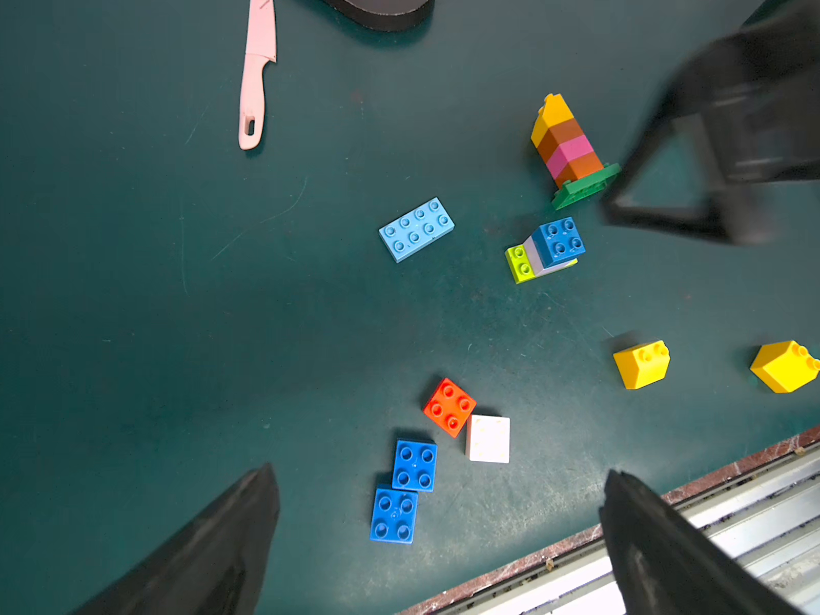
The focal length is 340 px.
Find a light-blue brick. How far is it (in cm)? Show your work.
Pixel: (424, 225)
Opposite edges: (386, 247), (446, 211)
Apparent span = √((446 - 386)² + (247 - 211)²) = 70 px
Physical span ≈ 6.3 cm
Distance = focal length · physical span / apparent span = 340 · 6.3 / 70 = 30.6 cm
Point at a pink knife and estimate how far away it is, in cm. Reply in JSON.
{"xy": [260, 47], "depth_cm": 33.9}
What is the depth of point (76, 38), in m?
0.320
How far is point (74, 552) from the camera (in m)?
0.235
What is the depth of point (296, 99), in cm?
33.4
